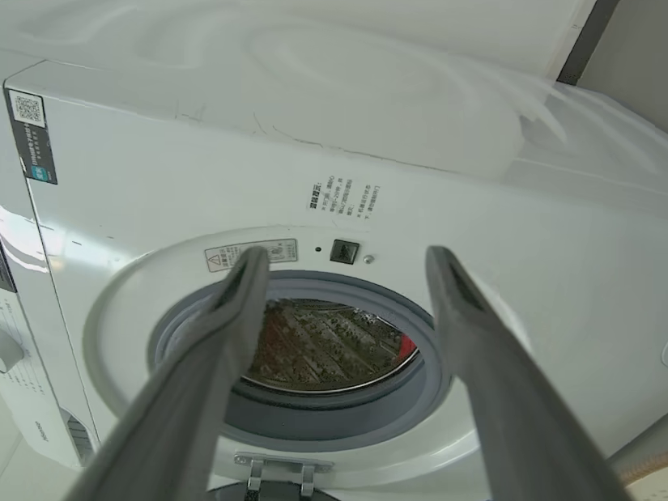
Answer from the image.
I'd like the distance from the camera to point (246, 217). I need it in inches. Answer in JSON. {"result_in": 11.7}
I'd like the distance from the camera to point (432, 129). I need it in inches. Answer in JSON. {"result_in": 13.4}
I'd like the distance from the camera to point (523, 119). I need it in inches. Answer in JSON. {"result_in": 17.5}
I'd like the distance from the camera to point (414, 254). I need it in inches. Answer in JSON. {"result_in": 13.4}
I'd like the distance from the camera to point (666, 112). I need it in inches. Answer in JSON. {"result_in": 22.4}
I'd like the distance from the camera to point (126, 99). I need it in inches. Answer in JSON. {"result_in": 10.0}
